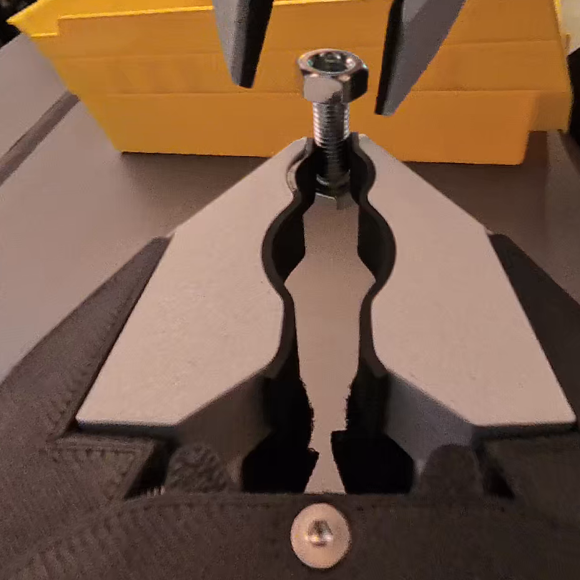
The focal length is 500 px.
<question>What's the extra depth of the point at (203, 82) beyond the point at (415, 93)?</question>
<answer>about 3.6 cm</answer>
<question>What is the depth value of the point at (42, 355)?</question>
<answer>about 8.1 cm</answer>
<question>What's the distance between the point at (42, 292) and the point at (400, 120)?</question>
<answer>about 20.6 cm</answer>
<question>I need to know which is nearer the camera, the point at (42, 292) or the point at (515, 153).</question>
<answer>the point at (515, 153)</answer>
<question>So how far away from us is the point at (196, 376) in this picture?</question>
<answer>about 7.6 cm</answer>
<question>How far are the point at (203, 82) and the point at (415, 93) from each other?</question>
<answer>about 11.6 cm</answer>
<question>Please report the distance between the lens and the point at (400, 120).</question>
<answer>about 24.6 cm</answer>
<question>Estimate, in the real 3D scene, the distance from the point at (196, 376) to the point at (515, 153).</question>
<answer>about 22.5 cm</answer>
